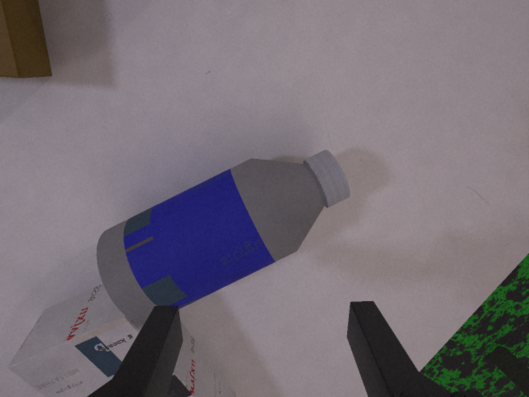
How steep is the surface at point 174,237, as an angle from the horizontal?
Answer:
41 degrees.
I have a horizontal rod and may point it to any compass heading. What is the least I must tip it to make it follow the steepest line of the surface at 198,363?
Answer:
90 degrees.
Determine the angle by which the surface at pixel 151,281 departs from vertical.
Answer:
76 degrees.
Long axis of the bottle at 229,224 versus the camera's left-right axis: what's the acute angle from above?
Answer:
24 degrees.
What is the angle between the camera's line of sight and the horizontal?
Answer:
64 degrees.
